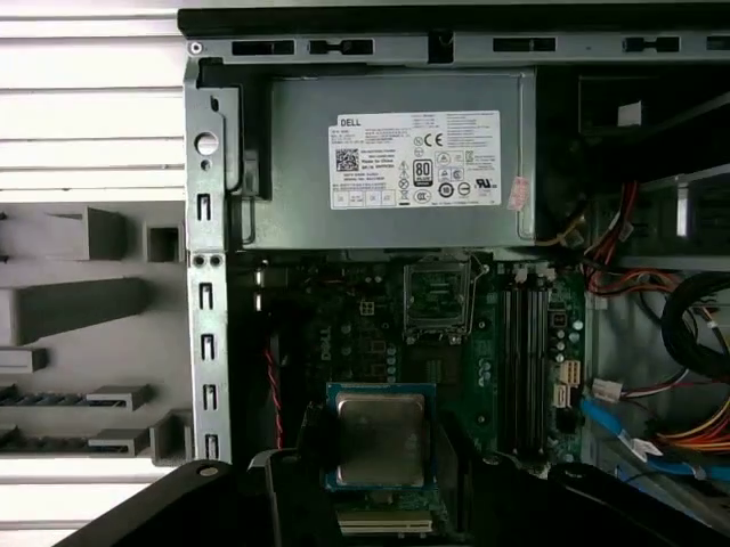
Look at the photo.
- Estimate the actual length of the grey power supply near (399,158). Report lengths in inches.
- 4.7 inches
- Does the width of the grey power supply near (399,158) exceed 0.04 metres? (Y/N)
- Y
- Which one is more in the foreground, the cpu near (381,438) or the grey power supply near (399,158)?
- the cpu
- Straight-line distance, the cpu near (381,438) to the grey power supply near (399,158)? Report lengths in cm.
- 12.1 centimetres
